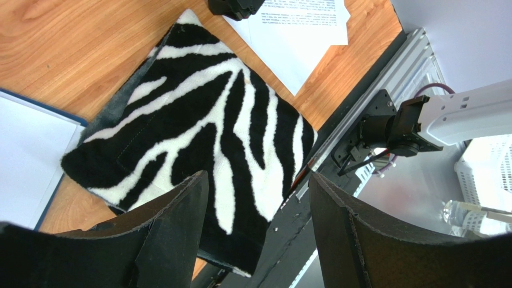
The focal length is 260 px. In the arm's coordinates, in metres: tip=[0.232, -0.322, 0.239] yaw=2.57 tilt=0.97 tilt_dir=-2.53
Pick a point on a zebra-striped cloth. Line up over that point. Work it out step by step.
Zebra-striped cloth: pixel (203, 119)
Where the gripper would land: (186, 160)
Error right in the image ~ 0.019 m
Error up in the image ~ 0.050 m
Image right, in the arm's axes = (cos(yaw), sin(yaw)) = (cos(2.57), sin(2.57)) = (-0.841, 0.541)
Image up, in the arm's axes = (-sin(yaw), cos(yaw)) = (-0.541, -0.841)
Move = error right * image right + error up * image up = 0.019 * (-0.841, 0.541) + 0.050 * (-0.541, -0.841) = (-0.043, -0.032) m
New position = tip + move = (0.232, -0.322) + (-0.043, -0.032) = (0.189, -0.354) m
Distance to move = sqrt((-0.043)**2 + (-0.032)**2) = 0.054 m
Lined up before moving (within 0.02 m)? 0.054 >= 0.02, so no
